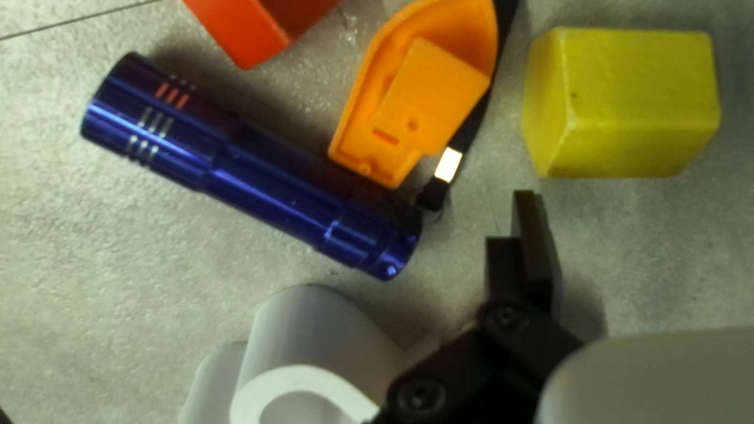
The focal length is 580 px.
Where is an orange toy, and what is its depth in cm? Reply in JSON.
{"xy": [430, 61], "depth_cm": 12.7}
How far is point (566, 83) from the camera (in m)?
0.139
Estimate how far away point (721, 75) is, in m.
0.182
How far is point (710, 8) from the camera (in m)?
0.173
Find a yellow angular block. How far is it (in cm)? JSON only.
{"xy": [621, 109], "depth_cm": 14.0}
